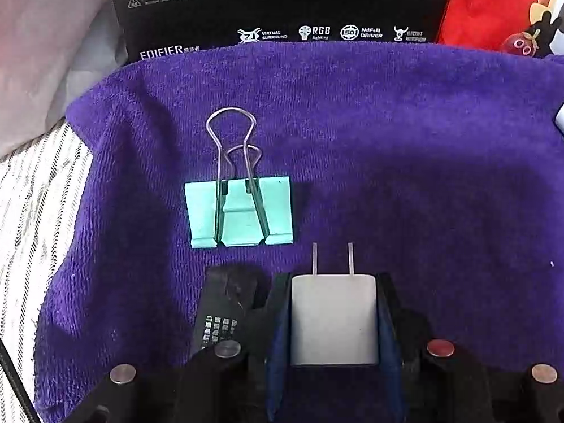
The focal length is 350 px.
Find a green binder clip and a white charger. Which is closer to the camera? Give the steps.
Green binder clip: pixel (247, 211), depth ~ 13.0 cm
White charger: pixel (332, 308), depth ~ 10.2 cm
Comparison: 10.2 < 13.0
Closer to the camera: white charger
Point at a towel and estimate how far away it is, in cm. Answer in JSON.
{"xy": [433, 157], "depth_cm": 16.9}
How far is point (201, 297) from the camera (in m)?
0.112
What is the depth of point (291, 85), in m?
0.164
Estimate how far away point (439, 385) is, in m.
0.069
